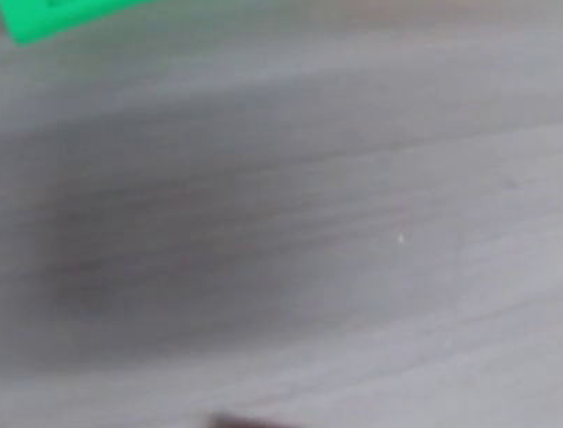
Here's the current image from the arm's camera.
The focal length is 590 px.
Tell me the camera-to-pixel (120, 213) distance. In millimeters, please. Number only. 189
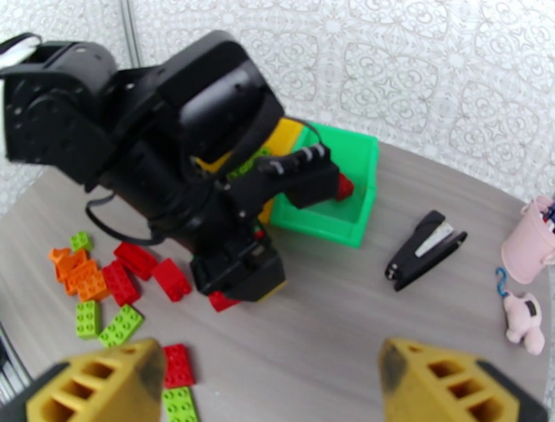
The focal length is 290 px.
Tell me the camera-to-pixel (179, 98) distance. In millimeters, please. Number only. 139
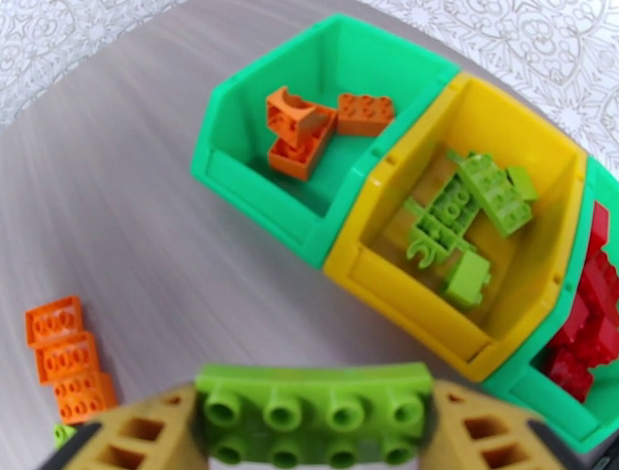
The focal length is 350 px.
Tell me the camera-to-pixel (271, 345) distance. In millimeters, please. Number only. 219
